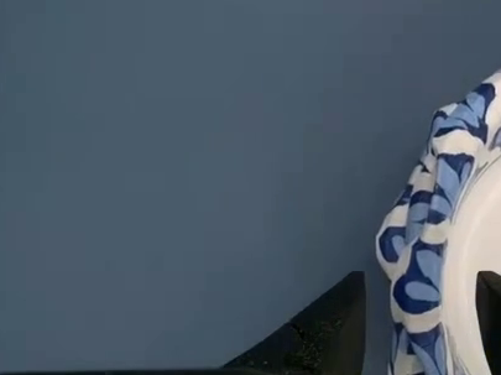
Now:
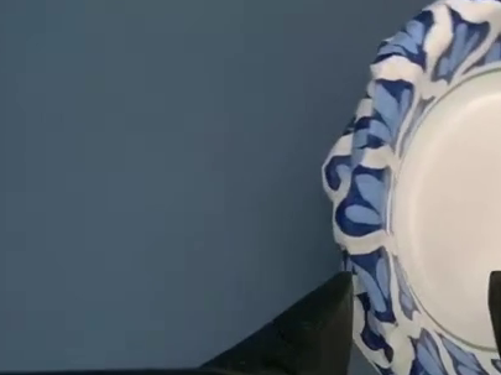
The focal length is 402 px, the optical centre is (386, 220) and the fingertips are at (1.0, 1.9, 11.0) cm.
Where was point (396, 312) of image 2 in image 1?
out of view
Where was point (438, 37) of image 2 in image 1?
[499, 110]
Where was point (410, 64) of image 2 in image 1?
[471, 138]
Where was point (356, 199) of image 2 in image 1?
[416, 276]
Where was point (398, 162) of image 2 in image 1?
[453, 229]
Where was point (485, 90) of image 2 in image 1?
out of view
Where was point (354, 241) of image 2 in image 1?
[413, 319]
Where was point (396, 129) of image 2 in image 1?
[455, 200]
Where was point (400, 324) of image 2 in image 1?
out of view
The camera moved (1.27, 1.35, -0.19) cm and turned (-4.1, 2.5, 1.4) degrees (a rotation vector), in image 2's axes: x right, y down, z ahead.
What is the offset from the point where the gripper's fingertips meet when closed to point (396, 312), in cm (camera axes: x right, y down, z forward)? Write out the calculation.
In image 1: out of view, so can't triangulate
Depth by eye ≈ 12.5 cm
Right of the camera = (x - centre x) × depth / focal length = (396 - 386) × 12.5 / 402 = 0.3 cm
Down from the camera = (y - centre y) × depth / focal length = (312 - 220) × 12.5 / 402 = 2.9 cm
Offset = (right, down, depth) - fingertips = (0.3, 2.9, 12.5) - (1.0, 1.9, 11.0) = (-0.7, 1.0, 1.5) cm
Would closing now pinch that exact spot? maybe
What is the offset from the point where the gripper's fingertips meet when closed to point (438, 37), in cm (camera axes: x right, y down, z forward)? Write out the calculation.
In image 1: (499, 110)
Lens distortion: small
With the camera's turn undone = (499, 110) rotated by (4.1, -2.5, -1.4) degrees = (480, 77)
Shift in x = 480 - 438 = 42 px
Pixels from centre = 480 - 386 = 94 px
Depth = (focal length × move right - pixels from centre × move ahead) / shift = (402 × 1.27 - 94 × (-0.19)) / 42 = (510.54 - (-17.86)) / 42 = 528.4 / 42 = 12.6 cm
Right of the camera = (x - centre x) × depth / focal length = (438 - 386) × 12.6 / 402 = 1.6 cm
Down from the camera = (y - centre y) × depth / focal length = (37 - 220) × 12.6 / 402 = -5.7 cm
Offset = (right, down, depth) - fingertips = (1.6, -5.7, 12.6) - (1.0, 1.9, 11.0) = (0.6, -7.6, 1.6) cm
Would closing now pinch that exact spot? no
